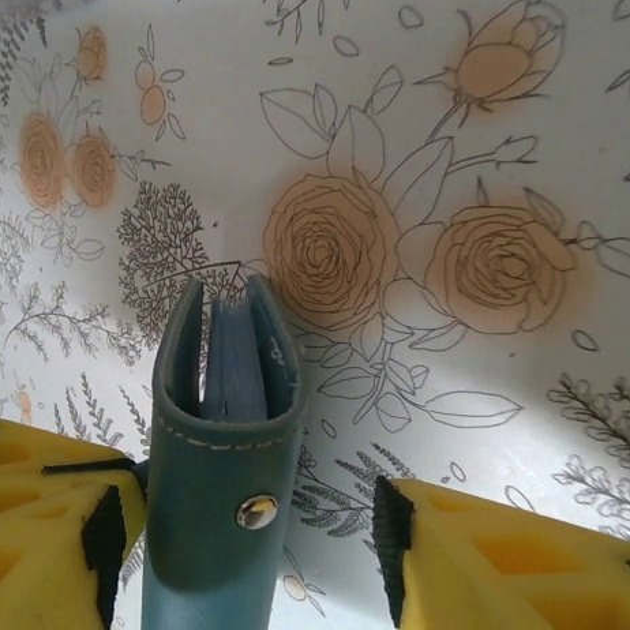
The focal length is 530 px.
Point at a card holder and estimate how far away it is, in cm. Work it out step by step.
Location: (221, 473)
Endpoints: (150, 450), (296, 457)
Size in the image = sqrt((296 - 150)**2 + (457 - 450)**2) = 146 px
True size ~ 2.8 cm
Depth = focal length * true size / size in the image = 530 * 2.8 / 146 = 10.2 cm
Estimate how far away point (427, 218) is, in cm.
11.3
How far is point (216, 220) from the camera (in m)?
0.157
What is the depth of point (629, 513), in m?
0.096
